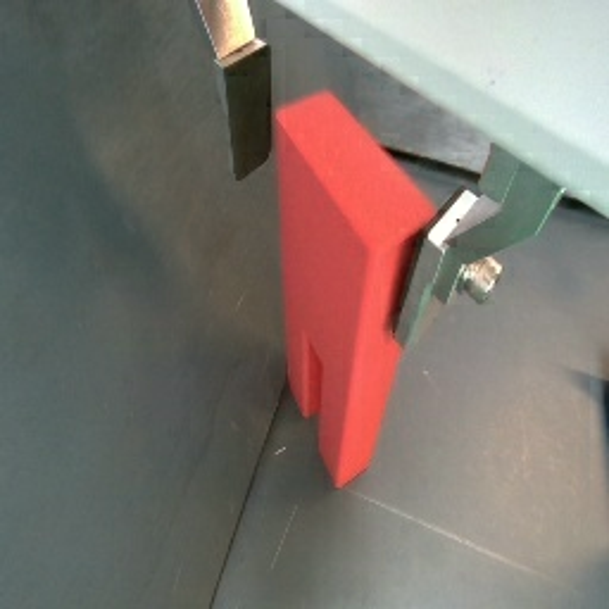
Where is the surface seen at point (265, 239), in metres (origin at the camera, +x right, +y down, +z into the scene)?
(-0.022, -0.034, 0.252)

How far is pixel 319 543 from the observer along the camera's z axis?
20.9 centimetres

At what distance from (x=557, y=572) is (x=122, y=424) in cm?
23.6

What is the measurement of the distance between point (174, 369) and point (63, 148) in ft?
0.305

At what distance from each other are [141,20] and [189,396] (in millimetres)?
159

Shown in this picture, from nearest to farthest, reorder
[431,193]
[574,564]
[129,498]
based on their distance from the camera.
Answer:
[129,498] < [574,564] < [431,193]

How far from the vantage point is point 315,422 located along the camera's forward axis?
0.242 meters

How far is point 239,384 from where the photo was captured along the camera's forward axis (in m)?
0.221

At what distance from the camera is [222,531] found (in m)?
0.199

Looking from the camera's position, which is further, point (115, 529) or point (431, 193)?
point (431, 193)

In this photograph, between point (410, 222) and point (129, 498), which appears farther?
point (129, 498)

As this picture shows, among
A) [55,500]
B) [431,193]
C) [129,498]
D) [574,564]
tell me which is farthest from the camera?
[431,193]

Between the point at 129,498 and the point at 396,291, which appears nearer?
the point at 396,291

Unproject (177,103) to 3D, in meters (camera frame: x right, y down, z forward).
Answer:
(-0.070, -0.089, 0.216)

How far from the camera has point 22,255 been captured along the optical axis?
0.151 meters

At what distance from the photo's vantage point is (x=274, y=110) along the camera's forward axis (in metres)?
0.276

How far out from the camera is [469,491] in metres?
0.222

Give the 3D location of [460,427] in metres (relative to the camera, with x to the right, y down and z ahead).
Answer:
(0.106, 0.059, 0.241)

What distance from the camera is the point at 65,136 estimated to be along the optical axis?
0.170 m

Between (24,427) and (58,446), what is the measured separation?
13mm

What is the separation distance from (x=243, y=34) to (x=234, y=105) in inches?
0.78

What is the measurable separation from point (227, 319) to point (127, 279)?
5.9cm

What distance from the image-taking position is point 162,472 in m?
0.181
